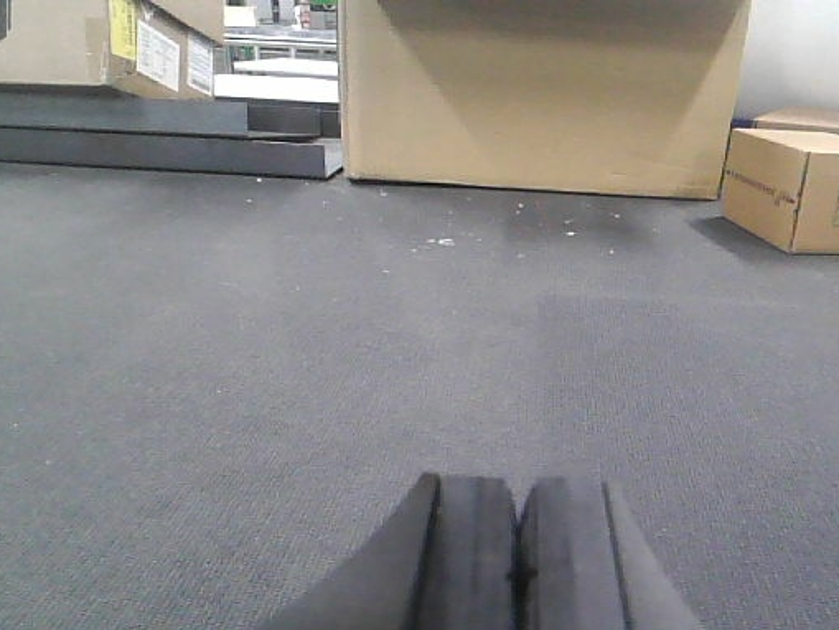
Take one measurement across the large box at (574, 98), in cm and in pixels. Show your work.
Actual span ≈ 44.0 cm
Opposite edges: (343, 98), (734, 98)
Span in pixels = 734 − 343 = 391 px
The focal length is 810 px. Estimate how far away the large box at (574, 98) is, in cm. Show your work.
Depth = focal length × actual span / span in pixels = 810 × 44.0 / 391 = 91.2 cm
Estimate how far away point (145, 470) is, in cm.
37.0
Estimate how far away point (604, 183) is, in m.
0.950
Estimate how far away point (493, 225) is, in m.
0.807
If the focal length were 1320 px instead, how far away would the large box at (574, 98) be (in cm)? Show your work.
Depth = focal length × actual span / span in pixels = 1320 × 44.0 / 391 = 148.5 cm
